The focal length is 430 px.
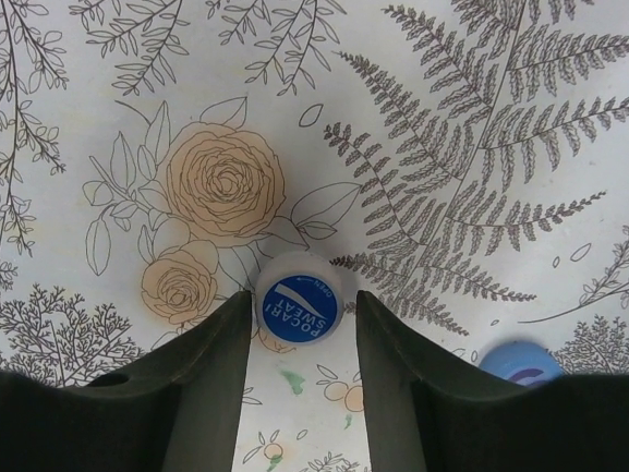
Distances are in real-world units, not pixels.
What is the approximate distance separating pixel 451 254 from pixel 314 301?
53 mm

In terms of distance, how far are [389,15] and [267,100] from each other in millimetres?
44

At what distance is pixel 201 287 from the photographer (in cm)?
15.1

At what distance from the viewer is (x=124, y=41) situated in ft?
0.410

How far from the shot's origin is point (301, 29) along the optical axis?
127mm

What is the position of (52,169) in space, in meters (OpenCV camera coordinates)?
(-0.084, -0.021, 0.135)

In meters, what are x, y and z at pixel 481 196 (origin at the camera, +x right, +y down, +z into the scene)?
(0.057, -0.013, 0.146)

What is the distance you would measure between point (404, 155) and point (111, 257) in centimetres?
10.5

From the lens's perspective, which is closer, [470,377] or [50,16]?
[470,377]

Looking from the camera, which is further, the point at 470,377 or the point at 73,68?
the point at 73,68

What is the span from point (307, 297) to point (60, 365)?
0.101 metres

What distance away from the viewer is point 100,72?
12.7cm

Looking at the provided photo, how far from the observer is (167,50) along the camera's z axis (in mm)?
127

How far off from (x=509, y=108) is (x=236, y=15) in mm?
89

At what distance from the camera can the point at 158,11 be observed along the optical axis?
123 mm

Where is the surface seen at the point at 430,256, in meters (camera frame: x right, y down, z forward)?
(0.041, 0.007, 0.152)

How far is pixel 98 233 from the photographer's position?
0.467 ft

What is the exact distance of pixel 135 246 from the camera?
0.145 metres

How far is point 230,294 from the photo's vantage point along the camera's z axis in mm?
152

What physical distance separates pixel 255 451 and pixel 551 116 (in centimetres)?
16.7

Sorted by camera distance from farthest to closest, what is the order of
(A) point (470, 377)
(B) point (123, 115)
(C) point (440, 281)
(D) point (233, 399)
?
1. (C) point (440, 281)
2. (B) point (123, 115)
3. (D) point (233, 399)
4. (A) point (470, 377)

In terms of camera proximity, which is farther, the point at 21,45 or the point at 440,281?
the point at 440,281

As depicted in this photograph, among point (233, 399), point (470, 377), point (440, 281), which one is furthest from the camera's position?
point (440, 281)
